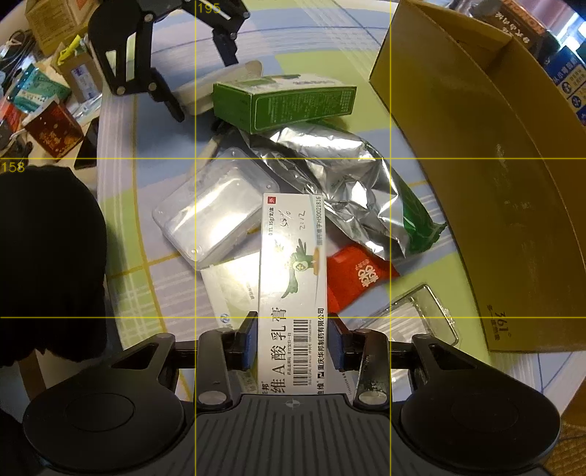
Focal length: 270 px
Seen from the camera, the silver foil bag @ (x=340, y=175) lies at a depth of 19 cm.
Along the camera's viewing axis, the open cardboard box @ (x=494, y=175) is 15 cm out.
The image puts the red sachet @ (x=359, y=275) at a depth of 19 cm.
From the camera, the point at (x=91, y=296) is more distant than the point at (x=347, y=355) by 7 cm.
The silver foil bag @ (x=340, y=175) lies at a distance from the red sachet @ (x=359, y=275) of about 7 cm.
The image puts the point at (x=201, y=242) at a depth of 20 cm.
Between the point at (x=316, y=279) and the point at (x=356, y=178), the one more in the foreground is the point at (x=316, y=279).
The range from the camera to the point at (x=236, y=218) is 21 cm.
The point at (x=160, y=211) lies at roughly 20 cm from the camera.
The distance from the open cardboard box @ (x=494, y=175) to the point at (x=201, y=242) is 23 cm.
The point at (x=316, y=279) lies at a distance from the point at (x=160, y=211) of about 14 cm.
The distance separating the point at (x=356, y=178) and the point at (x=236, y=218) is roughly 10 cm.
